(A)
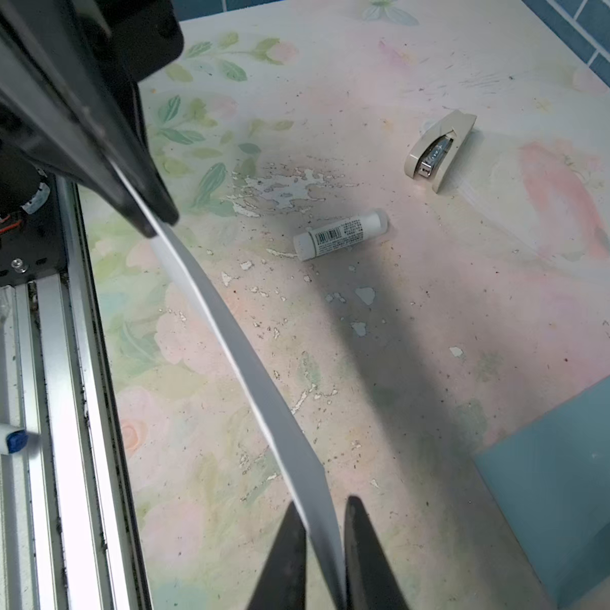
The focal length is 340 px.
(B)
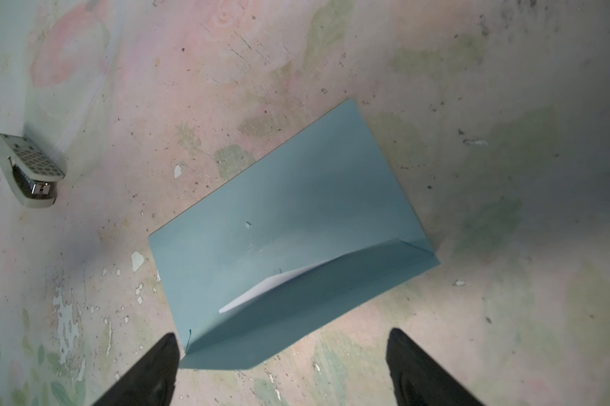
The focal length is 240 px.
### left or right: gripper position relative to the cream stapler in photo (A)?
left

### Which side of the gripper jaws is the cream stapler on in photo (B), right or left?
left

